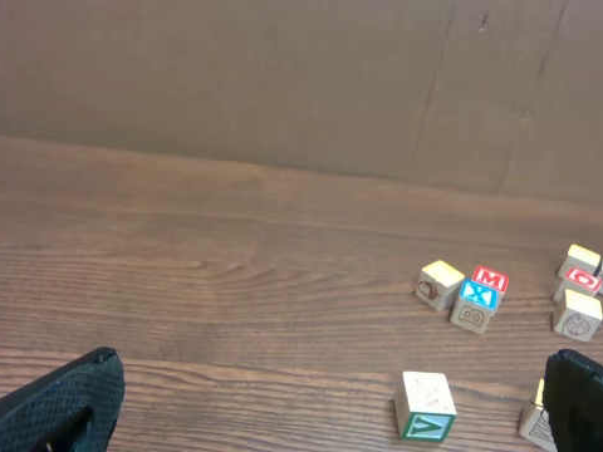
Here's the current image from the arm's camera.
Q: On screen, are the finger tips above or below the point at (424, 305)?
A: In the photo, the finger tips are below the point at (424, 305).
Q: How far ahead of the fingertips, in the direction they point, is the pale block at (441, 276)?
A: Counting only the direction the gripper points, the pale block at (441, 276) is ahead of the jaw tips by 24.0 cm.
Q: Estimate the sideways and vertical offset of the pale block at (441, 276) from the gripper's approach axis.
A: The in-plane displacement from the gripper axis to the pale block at (441, 276) amounts to 10.1 cm to the right and 13.0 cm down.
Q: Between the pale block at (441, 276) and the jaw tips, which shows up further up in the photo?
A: The pale block at (441, 276) is further up in the photo.
